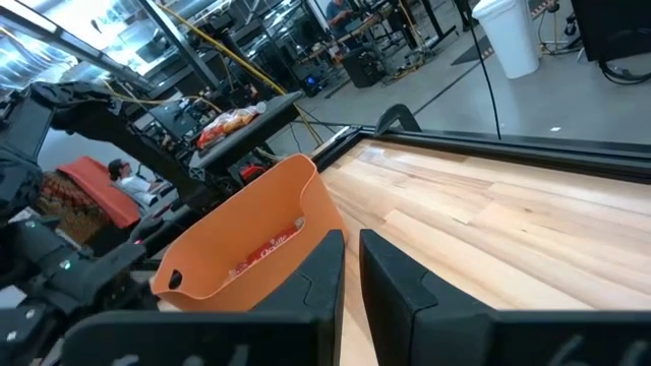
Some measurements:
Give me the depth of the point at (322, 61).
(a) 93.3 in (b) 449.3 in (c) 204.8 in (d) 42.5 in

(c) 204.8 in

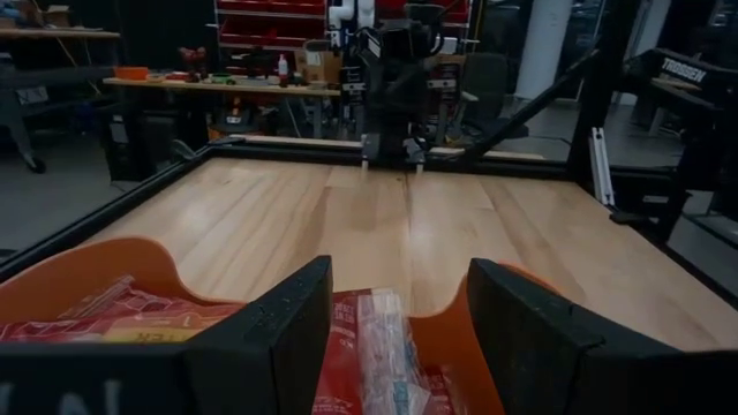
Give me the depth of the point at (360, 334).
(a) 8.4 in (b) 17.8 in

(a) 8.4 in

